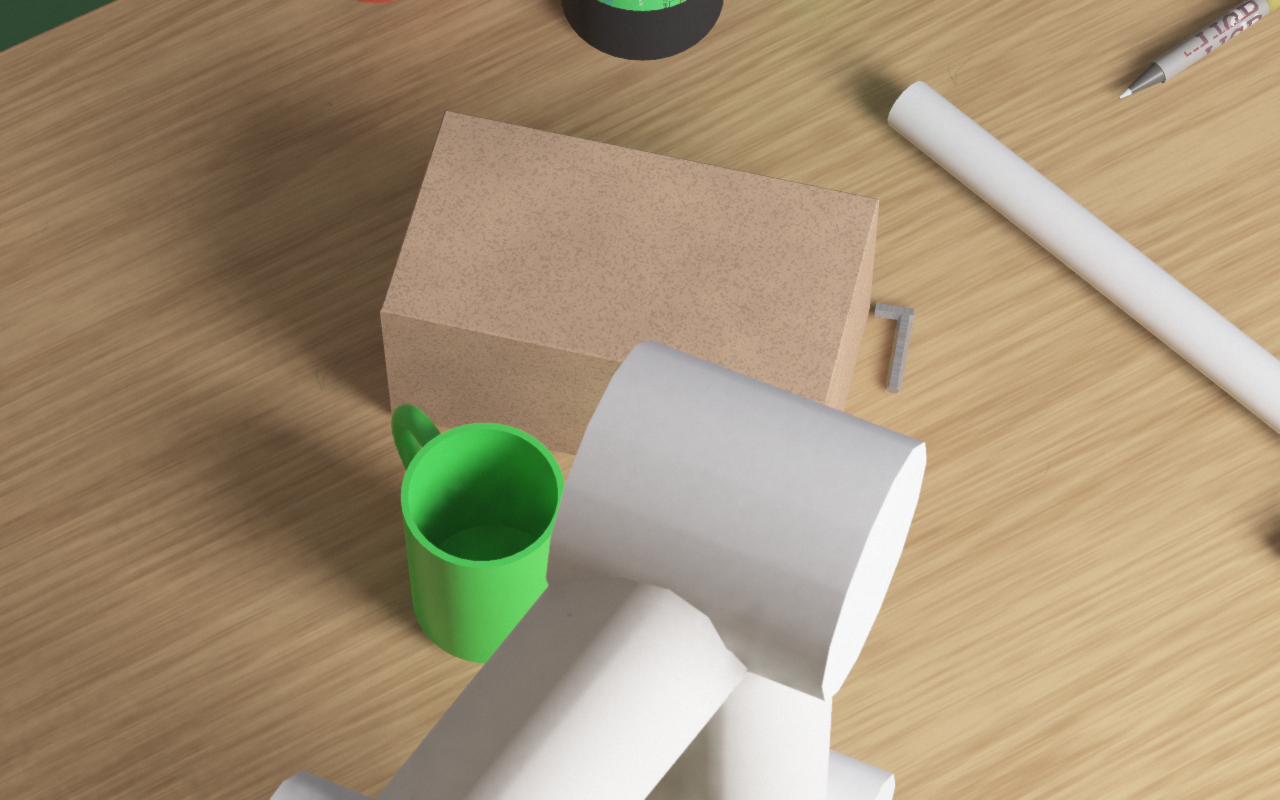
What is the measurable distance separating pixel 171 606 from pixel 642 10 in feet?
1.136

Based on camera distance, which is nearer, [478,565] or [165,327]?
[478,565]

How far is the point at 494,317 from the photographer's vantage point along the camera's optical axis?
171.5 centimetres

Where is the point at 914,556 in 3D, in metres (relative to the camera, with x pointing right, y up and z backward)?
(0.117, -0.067, -1.761)

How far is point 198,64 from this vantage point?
6.192ft

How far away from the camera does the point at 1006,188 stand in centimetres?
182.5

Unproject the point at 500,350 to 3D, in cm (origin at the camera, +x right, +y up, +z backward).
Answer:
(-5.8, 2.1, -172.1)

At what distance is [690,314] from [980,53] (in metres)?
0.253

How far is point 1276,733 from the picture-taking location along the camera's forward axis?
1.720m

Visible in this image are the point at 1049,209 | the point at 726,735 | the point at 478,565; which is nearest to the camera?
the point at 726,735

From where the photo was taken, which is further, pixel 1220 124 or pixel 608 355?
pixel 1220 124

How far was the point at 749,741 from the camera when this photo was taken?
1335 millimetres

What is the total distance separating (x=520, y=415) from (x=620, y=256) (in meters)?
0.088

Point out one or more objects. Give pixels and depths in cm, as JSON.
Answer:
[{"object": "marker", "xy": [1202, 43], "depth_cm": 187.8}, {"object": "mug", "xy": [474, 519], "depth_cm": 175.9}]

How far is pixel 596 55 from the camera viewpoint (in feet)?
6.198

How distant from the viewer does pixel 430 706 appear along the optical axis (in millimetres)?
1727

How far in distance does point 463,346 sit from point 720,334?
10.9 cm

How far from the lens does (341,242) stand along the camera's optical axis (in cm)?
184.0
